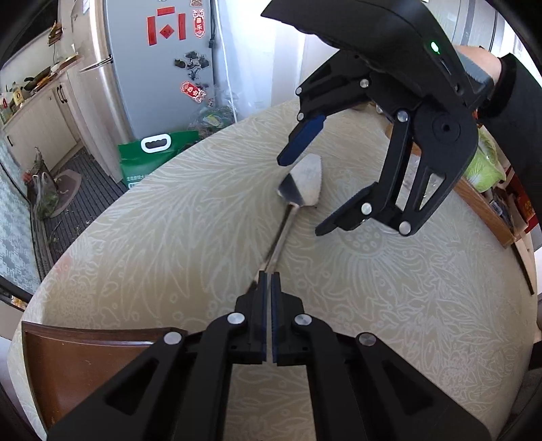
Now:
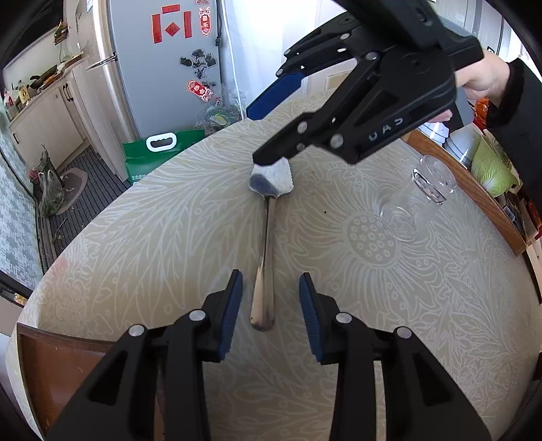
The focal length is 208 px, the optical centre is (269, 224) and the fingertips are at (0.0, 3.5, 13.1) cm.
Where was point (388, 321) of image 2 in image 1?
[376, 305]
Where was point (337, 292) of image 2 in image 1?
[328, 279]
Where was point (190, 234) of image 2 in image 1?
[192, 229]
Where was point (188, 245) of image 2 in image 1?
[190, 239]
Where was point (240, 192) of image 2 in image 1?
[238, 190]
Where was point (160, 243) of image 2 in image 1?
[164, 238]
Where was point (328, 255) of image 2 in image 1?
[318, 246]
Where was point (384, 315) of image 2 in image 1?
[373, 301]
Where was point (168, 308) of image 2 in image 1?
[174, 297]
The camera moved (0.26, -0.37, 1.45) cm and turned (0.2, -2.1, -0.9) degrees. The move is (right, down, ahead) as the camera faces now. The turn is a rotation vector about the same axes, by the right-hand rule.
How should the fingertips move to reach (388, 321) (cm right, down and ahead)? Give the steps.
Match in image 1: (376, 305)
Lens distortion: too large to triangulate
Depth by eye ~ 11.3 cm
Right of the camera ~ 8.1 cm
Down from the camera ~ 6.6 cm
Offset = (right, down, depth) - fingertips = (8.1, 6.6, 11.3) - (0.0, 3.5, 13.1) = (8.1, 3.1, -1.8) cm
Would closing now pinch that exact spot? no
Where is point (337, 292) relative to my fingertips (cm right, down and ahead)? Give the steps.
Match in image 1: (328, 279)
Lens distortion: too large to triangulate
Depth by eye ~ 12.5 cm
Right of the camera ~ 4.5 cm
Down from the camera ~ 4.4 cm
Offset = (right, down, depth) - fingertips = (4.5, 4.4, 12.5) - (0.0, 3.5, 13.1) = (4.5, 0.9, -0.6) cm
Would closing now pinch that exact spot? maybe
